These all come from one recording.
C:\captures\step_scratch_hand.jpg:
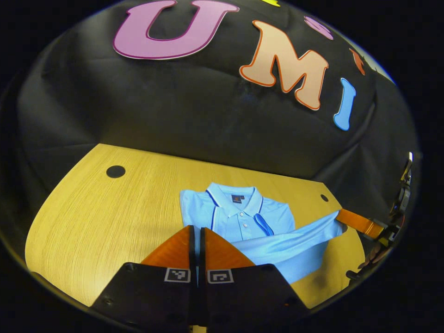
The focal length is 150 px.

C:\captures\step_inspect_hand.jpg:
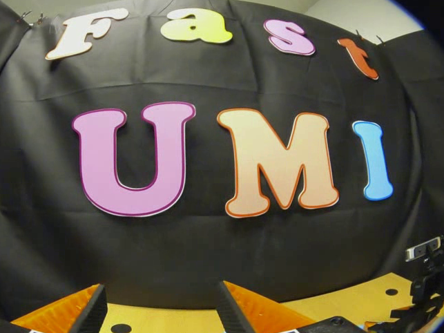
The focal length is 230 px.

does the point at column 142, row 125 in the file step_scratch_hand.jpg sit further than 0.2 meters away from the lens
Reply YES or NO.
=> YES
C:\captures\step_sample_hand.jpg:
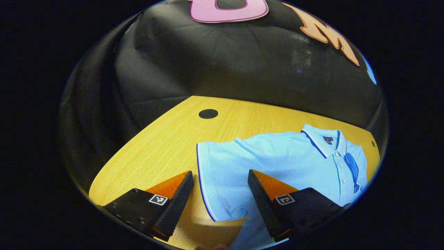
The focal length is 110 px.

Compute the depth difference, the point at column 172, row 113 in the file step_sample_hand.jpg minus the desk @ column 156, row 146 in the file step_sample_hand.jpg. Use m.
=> 0.11
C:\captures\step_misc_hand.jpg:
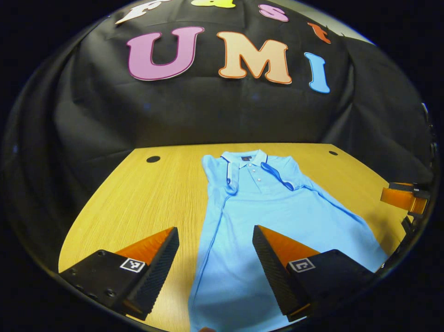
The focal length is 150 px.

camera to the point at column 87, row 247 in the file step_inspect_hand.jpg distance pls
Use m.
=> 0.44
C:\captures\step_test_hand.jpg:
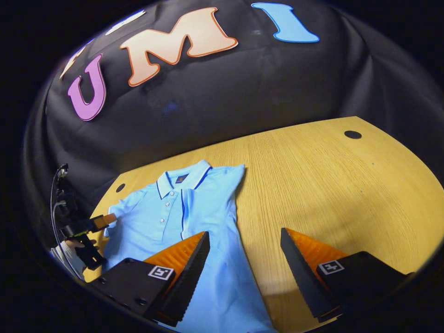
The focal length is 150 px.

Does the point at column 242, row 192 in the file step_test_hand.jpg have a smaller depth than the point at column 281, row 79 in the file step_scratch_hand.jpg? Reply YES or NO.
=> YES
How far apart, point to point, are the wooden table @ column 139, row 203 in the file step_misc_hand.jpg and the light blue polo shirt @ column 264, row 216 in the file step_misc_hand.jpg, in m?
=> 0.27
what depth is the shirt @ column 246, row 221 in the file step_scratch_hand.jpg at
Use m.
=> 0.31
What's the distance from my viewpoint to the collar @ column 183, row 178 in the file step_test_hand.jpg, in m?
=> 0.39
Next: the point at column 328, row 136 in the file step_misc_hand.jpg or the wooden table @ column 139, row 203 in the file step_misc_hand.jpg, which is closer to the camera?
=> wooden table @ column 139, row 203 in the file step_misc_hand.jpg
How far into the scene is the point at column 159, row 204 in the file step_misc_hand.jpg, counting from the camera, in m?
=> 0.29
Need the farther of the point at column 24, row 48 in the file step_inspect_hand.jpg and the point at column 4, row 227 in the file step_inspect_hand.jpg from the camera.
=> point at column 24, row 48 in the file step_inspect_hand.jpg
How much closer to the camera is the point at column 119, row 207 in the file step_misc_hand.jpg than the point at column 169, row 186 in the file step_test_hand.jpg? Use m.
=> 0.10
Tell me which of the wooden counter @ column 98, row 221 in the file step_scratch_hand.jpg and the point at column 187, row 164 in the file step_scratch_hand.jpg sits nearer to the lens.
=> wooden counter @ column 98, row 221 in the file step_scratch_hand.jpg
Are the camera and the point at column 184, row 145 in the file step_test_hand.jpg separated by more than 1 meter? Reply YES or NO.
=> NO
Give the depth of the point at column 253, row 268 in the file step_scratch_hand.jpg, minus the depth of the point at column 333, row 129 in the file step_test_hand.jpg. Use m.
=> -0.28
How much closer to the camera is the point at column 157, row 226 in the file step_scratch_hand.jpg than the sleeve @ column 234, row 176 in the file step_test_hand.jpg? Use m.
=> 0.07
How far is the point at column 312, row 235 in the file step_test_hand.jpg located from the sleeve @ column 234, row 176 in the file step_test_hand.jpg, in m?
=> 0.20
